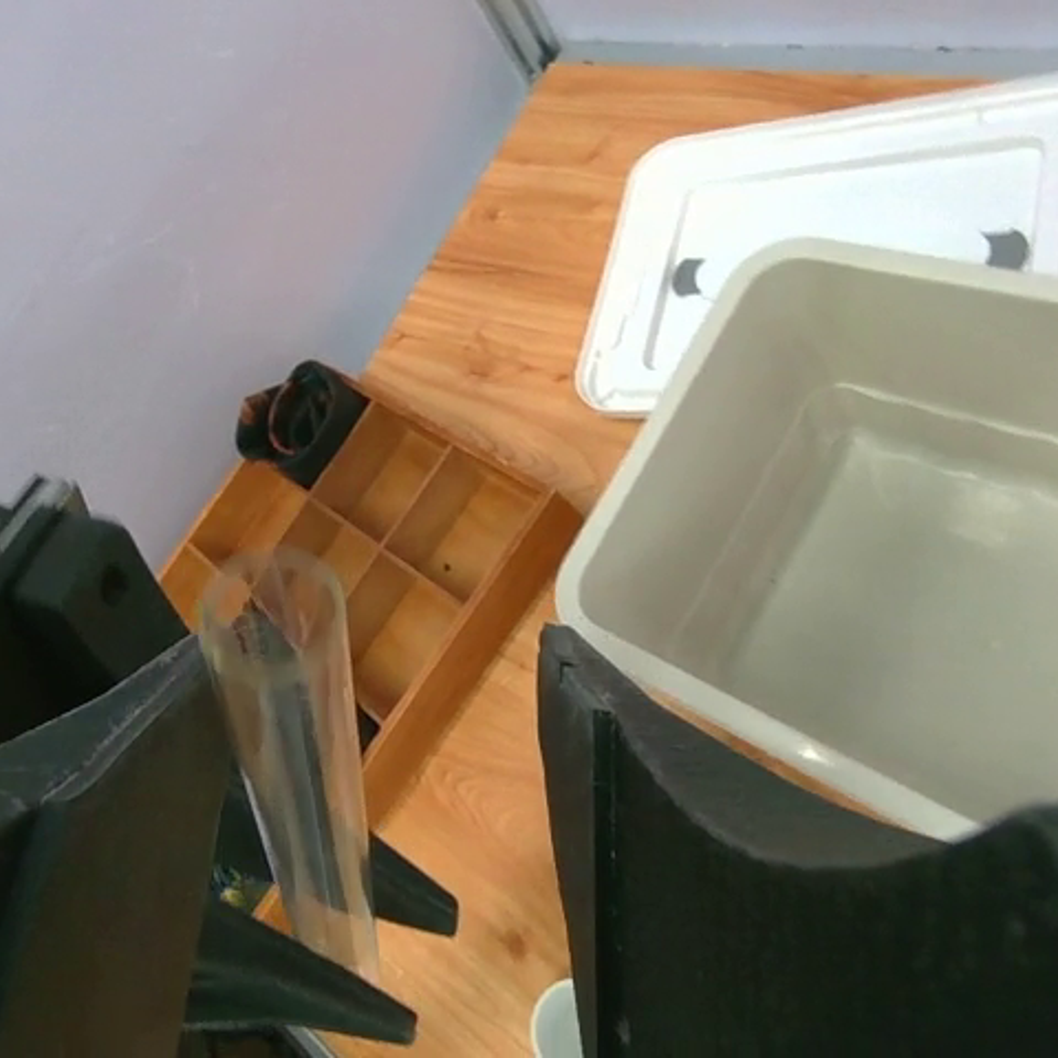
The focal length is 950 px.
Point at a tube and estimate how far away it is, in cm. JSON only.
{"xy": [285, 627], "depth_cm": 13.0}
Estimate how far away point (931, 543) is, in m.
0.484
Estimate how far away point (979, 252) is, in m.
0.530
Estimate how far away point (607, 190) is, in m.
0.705
